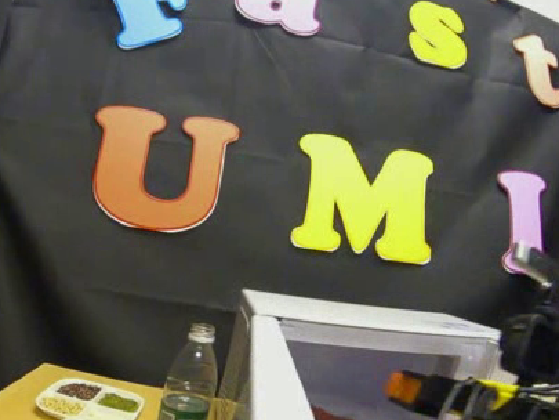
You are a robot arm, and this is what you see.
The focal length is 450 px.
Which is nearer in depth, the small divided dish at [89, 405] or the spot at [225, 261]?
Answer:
the small divided dish at [89, 405]
